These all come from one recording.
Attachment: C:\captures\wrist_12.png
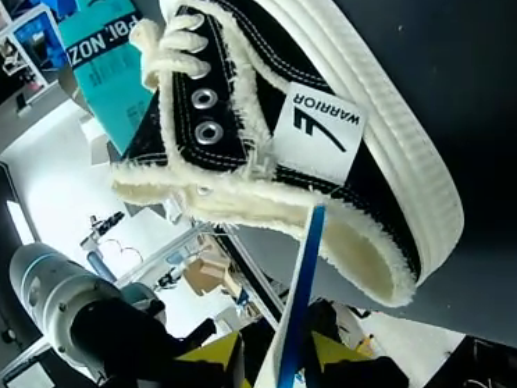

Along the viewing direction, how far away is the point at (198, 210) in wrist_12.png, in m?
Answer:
0.177 m
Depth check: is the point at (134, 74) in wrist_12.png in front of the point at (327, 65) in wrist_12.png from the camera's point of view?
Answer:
Nope
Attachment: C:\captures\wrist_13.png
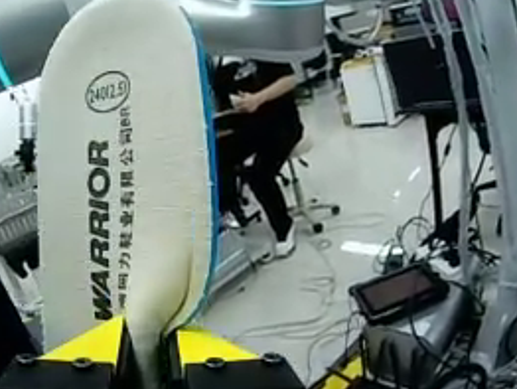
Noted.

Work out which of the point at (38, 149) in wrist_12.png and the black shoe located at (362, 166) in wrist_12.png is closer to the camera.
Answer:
The black shoe located at (362, 166) in wrist_12.png
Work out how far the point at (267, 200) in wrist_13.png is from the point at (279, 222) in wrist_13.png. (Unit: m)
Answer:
0.140 m
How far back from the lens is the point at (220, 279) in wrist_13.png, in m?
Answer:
1.968 m
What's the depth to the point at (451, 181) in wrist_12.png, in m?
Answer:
0.118 m
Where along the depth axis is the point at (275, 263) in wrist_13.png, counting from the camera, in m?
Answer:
2.204 m
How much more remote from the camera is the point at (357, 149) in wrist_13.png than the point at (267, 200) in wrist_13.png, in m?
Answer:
1.266 m
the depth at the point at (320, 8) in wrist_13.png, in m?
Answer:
0.544 m
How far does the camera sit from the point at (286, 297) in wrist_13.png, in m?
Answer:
1.909 m
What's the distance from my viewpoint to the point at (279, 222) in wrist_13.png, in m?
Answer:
2.328 m
